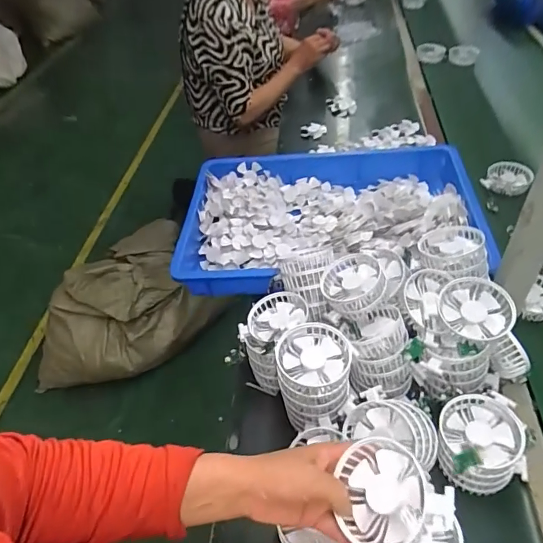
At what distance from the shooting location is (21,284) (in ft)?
6.224

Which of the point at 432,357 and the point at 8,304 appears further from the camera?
the point at 8,304

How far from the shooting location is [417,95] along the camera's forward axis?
125.1cm

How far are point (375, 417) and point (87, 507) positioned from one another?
317mm

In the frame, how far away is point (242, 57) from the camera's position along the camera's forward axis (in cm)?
119.1

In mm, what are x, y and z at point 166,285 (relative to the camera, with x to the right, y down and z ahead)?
(-358, 49, 1453)

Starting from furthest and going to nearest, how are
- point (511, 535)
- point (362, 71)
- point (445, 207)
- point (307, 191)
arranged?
point (362, 71), point (307, 191), point (445, 207), point (511, 535)

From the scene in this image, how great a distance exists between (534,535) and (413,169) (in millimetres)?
708

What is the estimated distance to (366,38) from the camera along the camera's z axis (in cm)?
154.8

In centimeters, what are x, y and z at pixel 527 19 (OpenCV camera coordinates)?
(88.8, -87.4, 147.4)

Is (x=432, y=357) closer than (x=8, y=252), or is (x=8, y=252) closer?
(x=432, y=357)

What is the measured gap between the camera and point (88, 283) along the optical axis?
143.2cm

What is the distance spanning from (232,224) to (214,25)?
66.5cm

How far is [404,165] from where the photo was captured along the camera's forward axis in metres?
0.956

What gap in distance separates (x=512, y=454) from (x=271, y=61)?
3.849 feet

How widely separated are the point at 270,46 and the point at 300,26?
19.61 inches

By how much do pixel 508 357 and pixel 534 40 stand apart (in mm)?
1440

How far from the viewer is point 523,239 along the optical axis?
566 mm

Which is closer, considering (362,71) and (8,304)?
(362,71)

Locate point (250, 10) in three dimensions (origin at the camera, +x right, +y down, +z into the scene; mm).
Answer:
(-60, -737, 1200)

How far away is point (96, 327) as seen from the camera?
54.51 inches

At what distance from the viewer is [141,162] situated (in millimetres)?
2195

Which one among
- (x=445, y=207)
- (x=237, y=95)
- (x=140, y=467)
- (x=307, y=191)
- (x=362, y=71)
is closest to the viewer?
(x=140, y=467)
